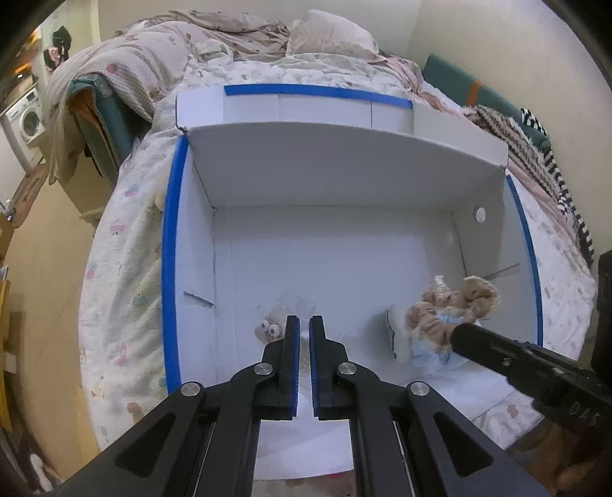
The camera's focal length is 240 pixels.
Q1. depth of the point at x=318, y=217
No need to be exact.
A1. 10 in.

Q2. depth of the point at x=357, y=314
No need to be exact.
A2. 10 in.

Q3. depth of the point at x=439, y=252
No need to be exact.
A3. 11 in.

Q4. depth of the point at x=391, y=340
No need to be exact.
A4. 9 in.

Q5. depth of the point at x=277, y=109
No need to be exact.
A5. 13 in.

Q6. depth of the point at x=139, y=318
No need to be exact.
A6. 9 in.

